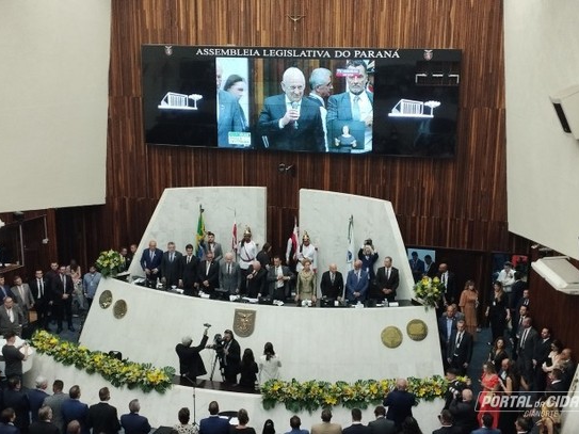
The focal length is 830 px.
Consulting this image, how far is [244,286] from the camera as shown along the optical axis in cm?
1640

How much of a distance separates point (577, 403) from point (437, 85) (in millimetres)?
8084

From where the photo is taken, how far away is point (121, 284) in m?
15.8

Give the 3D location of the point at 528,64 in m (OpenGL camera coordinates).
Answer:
(4.36, 2.78, -15.06)

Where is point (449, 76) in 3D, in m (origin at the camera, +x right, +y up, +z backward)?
(3.30, 2.90, -17.02)

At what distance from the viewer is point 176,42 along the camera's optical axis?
61.6 ft

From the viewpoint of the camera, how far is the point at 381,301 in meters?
14.9

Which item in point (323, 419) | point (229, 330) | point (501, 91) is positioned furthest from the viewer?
point (501, 91)

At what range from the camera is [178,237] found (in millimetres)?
18065

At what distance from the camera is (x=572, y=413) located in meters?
11.0

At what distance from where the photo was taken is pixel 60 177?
19.0 metres

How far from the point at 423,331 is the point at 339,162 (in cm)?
529

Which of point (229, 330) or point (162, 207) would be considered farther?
point (162, 207)

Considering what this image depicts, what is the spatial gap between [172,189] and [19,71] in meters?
4.06

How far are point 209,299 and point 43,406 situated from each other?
449 centimetres

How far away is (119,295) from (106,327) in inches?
25.6

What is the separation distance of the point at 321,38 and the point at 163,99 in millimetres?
3910

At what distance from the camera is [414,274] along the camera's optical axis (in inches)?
691

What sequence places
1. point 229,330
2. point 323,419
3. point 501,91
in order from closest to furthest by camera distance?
point 323,419 < point 229,330 < point 501,91

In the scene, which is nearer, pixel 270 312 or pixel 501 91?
pixel 270 312

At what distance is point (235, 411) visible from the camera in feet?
42.5

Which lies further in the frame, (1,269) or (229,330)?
(1,269)

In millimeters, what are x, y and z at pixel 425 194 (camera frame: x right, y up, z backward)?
(2972, 488, -17979)
